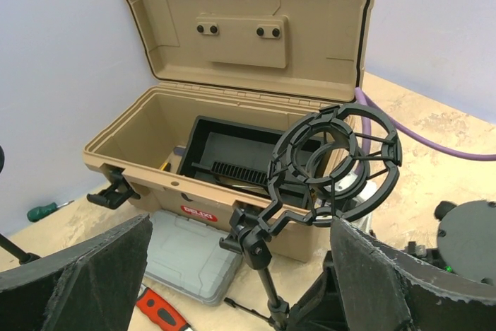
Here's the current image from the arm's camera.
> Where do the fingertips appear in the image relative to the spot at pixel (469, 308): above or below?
above
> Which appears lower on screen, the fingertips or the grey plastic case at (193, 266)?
the grey plastic case at (193, 266)
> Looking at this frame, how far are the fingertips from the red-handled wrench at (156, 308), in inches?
16.9in
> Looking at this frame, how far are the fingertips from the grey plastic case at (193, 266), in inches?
15.3in
